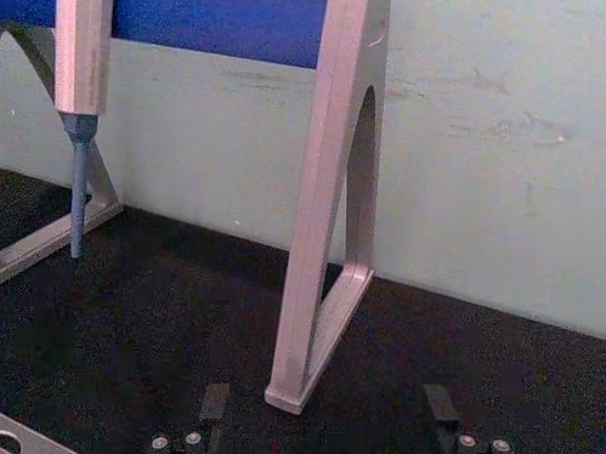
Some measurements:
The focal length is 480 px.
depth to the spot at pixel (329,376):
330 mm
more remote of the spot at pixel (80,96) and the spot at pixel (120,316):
the spot at pixel (120,316)
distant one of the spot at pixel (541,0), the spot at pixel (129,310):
the spot at pixel (129,310)
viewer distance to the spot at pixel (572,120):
330 mm
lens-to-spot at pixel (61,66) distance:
275 mm
